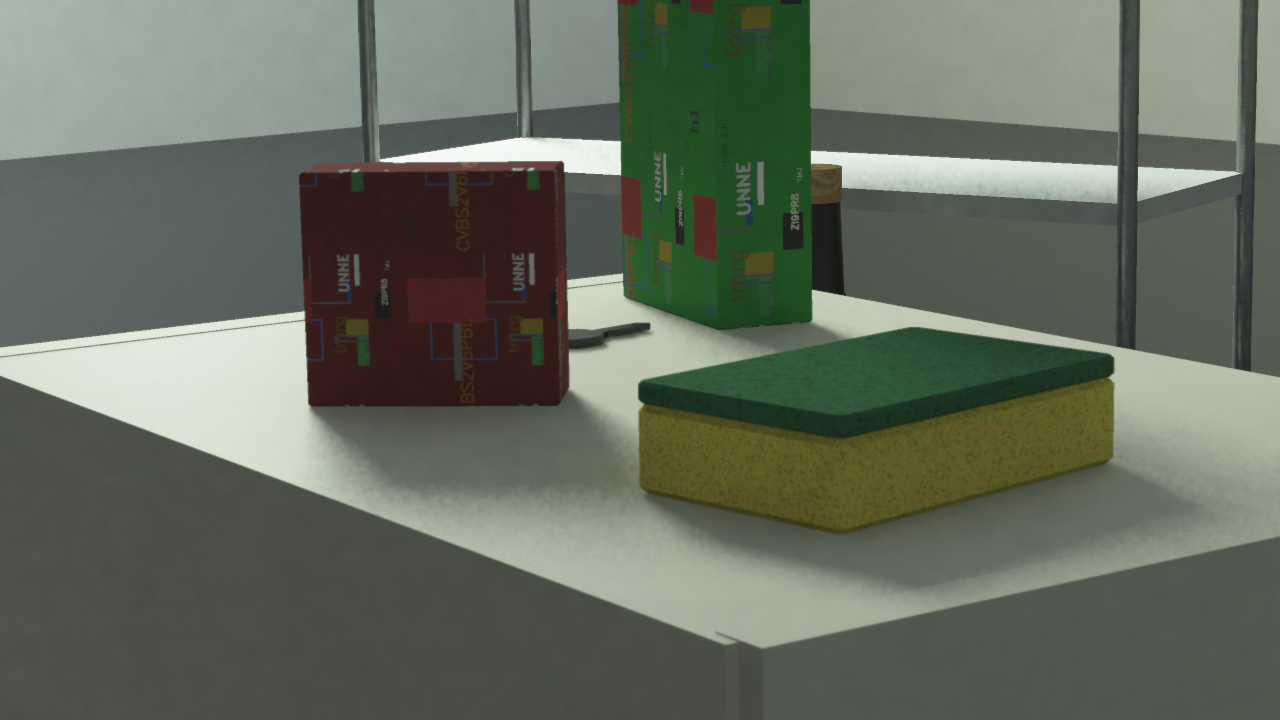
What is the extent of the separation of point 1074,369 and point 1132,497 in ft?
0.14

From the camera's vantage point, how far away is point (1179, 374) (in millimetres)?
897

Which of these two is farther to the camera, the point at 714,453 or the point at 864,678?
the point at 714,453

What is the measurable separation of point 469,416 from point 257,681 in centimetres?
10.9

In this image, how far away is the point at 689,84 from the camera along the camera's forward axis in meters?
1.00

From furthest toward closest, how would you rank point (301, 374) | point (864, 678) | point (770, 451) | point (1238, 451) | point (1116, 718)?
point (301, 374)
point (1238, 451)
point (770, 451)
point (1116, 718)
point (864, 678)

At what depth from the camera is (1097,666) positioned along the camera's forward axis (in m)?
0.65

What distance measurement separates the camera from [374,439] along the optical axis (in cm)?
81.9

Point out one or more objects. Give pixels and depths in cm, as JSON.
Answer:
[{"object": "sponge", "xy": [874, 426], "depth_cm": 69.4}]

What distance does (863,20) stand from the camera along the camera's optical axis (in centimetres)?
495.3

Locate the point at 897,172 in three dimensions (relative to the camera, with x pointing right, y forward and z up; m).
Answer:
(0.143, 1.540, 0.104)

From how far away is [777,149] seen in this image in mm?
993

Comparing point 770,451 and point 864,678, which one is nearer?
point 864,678

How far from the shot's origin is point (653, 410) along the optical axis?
73.5 centimetres

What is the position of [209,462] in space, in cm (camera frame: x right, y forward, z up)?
(-12.5, 80.5, -3.0)

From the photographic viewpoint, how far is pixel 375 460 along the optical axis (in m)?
0.79

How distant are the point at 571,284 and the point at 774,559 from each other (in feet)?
1.47

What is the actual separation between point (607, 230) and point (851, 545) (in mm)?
2788
